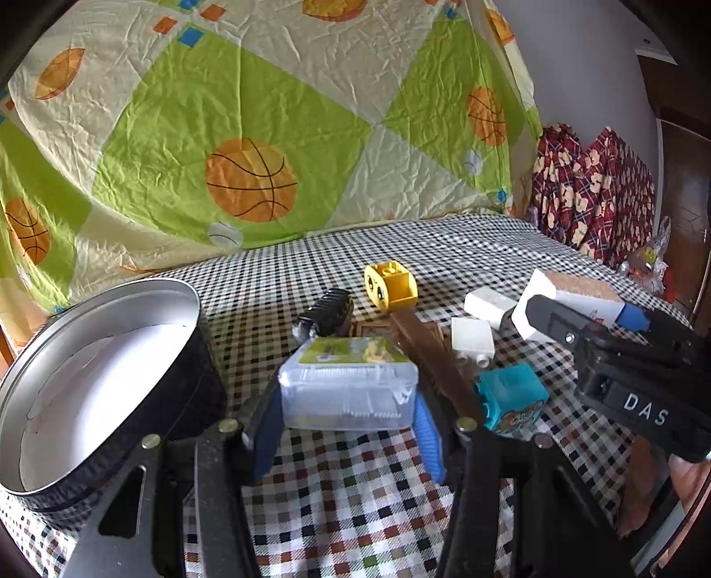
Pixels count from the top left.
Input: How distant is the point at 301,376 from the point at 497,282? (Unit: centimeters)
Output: Approximately 30.4 centimetres
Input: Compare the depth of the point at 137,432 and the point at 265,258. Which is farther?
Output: The point at 265,258
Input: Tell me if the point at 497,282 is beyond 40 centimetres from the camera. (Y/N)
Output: N
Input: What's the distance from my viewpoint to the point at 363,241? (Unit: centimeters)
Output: Approximately 47.1 centimetres
